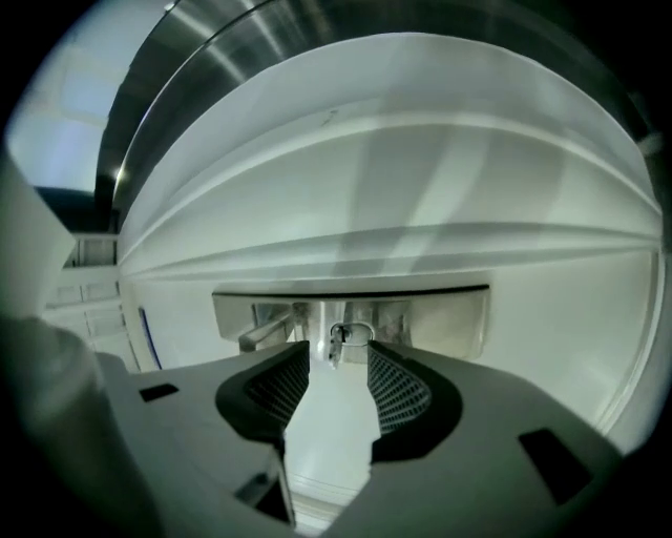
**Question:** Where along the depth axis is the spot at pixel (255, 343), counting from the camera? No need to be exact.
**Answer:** Roughly 114 mm

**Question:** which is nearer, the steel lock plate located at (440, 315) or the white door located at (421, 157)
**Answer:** The white door

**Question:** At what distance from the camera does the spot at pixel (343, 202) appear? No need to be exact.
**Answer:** Roughly 111 mm

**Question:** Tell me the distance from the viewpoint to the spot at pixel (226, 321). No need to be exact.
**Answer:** Roughly 202 mm

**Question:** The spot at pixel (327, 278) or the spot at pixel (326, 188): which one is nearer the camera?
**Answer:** The spot at pixel (326, 188)

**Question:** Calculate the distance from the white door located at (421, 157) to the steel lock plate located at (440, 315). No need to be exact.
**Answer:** Roughly 129 mm

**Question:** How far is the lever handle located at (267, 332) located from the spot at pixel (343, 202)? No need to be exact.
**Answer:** Roughly 123 mm

